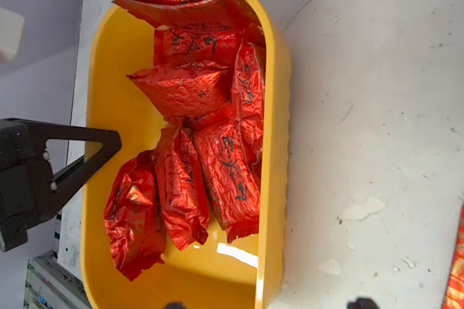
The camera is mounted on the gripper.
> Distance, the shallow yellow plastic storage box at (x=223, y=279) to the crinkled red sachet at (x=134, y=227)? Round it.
0.09 m
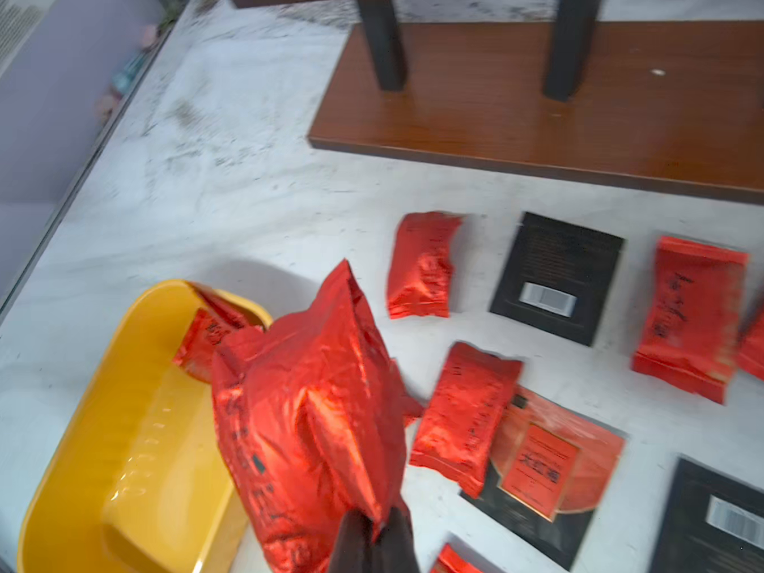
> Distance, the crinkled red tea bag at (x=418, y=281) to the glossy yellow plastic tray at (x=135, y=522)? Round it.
0.32 m
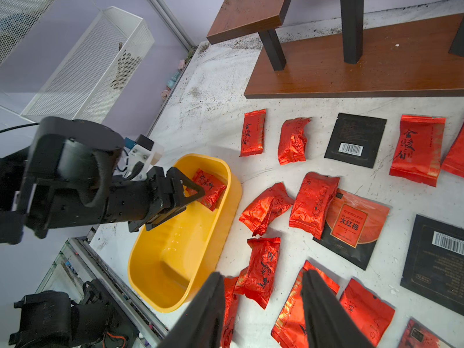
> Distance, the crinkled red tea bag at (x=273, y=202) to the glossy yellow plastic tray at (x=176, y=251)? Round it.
0.24 m
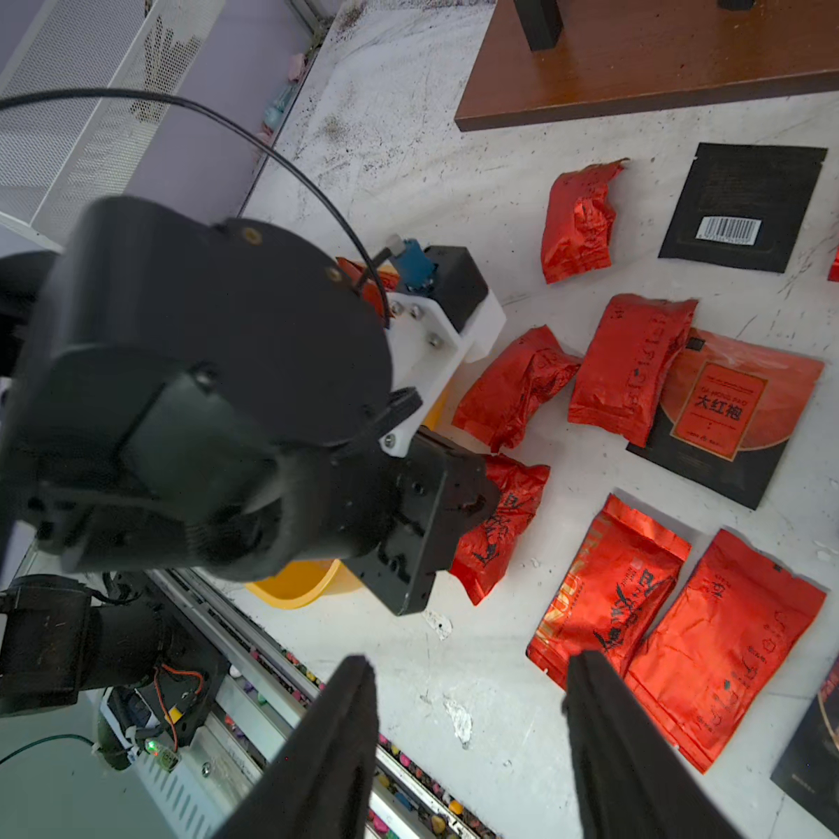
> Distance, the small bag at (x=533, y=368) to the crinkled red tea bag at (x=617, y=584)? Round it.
0.14 m
